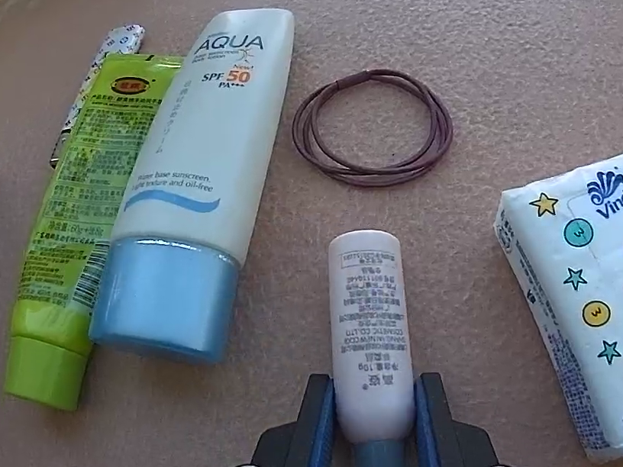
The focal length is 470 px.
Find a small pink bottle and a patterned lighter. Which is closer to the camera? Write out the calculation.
Small pink bottle: pixel (371, 318), depth ≈ 11.8 cm
Patterned lighter: pixel (119, 40), depth ≈ 18.7 cm
Compare the depths: 11.8 < 18.7
Answer: small pink bottle
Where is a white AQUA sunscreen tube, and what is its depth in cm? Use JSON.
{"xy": [203, 165], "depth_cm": 13.0}
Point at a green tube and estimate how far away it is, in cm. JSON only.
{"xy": [88, 211], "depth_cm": 14.8}
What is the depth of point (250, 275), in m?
0.146
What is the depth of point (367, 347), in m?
0.115
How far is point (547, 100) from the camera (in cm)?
15.9
